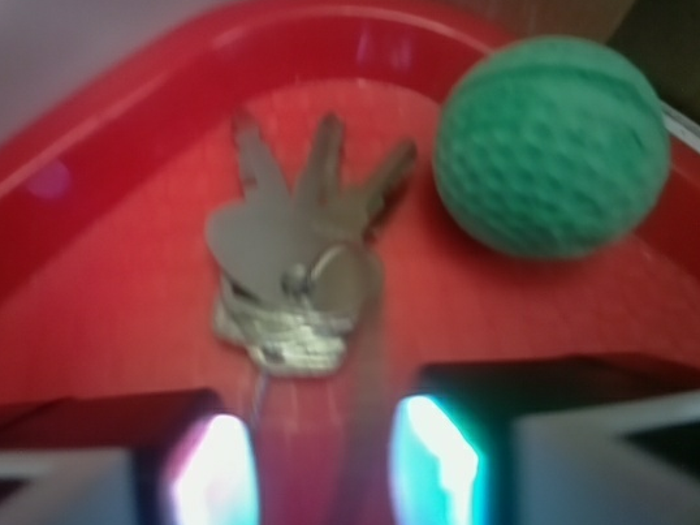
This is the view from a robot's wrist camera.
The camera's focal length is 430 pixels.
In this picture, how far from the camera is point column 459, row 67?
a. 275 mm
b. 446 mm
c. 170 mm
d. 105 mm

d.

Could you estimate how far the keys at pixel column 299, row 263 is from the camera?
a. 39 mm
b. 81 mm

b.

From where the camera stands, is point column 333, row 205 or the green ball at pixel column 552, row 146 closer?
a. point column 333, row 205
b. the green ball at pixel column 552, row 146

b.

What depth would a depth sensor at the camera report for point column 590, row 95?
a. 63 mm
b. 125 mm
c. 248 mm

a.

